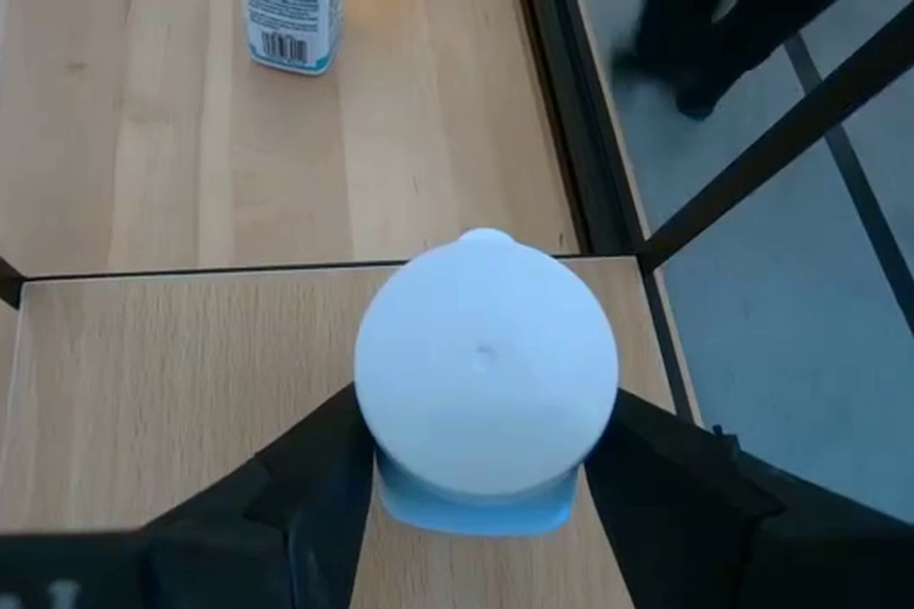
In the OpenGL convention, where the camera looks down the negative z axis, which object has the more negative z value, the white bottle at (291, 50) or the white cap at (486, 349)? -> the white bottle
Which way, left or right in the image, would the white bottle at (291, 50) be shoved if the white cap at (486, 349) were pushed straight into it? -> left
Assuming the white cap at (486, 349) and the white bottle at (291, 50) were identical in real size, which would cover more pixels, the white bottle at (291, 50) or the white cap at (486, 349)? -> the white cap
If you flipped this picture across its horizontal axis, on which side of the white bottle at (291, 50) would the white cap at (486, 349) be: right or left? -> right
